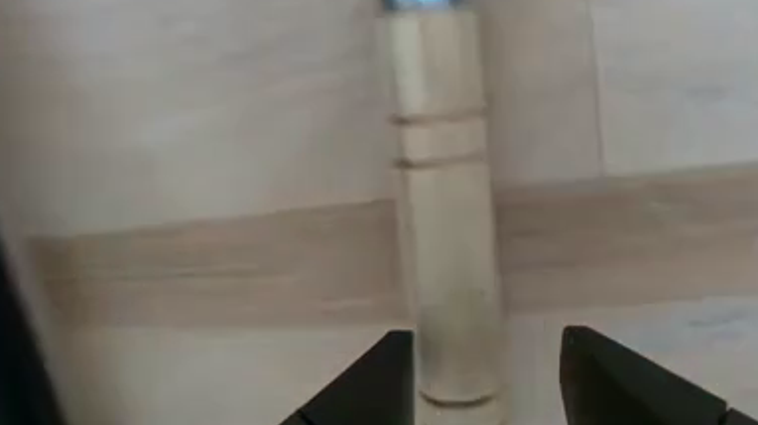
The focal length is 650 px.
Does the ray from the fingers go within 3.3 cm of the wooden tool handle at pixel (447,273)?
(1) No
(2) Yes
-> 2
Find the distance between the wooden tool handle at pixel (447,273) and the camera.
(1) 10.6 cm
(2) 38.0 cm
(3) 5.6 cm
(4) 20.1 cm
-> 1
